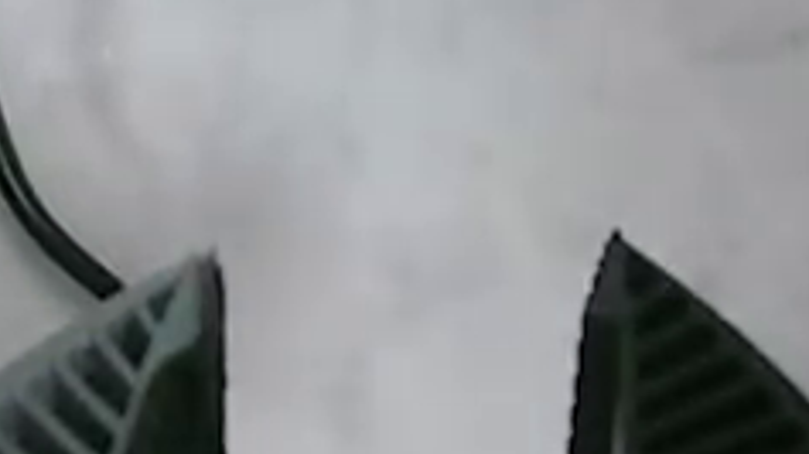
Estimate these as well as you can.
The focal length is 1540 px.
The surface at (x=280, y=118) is 0 millimetres above the table.
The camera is 176 millimetres above the table.
